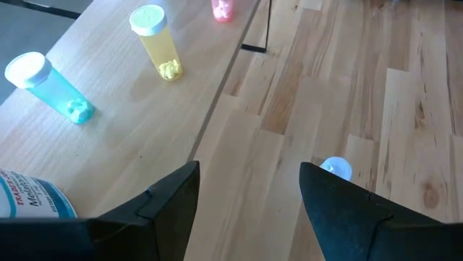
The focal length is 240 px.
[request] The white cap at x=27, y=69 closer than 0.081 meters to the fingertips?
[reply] no
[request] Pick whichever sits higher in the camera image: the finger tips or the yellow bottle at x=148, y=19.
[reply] the yellow bottle at x=148, y=19
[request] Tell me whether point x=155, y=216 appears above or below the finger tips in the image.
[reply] below
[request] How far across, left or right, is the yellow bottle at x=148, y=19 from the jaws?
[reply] left: 2.9 inches
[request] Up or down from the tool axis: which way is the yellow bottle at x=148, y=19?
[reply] up
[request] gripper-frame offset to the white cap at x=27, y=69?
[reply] left: 5.9 inches, then up: 1.6 inches, then forward: 2.6 inches
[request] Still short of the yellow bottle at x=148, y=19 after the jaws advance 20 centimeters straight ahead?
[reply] no
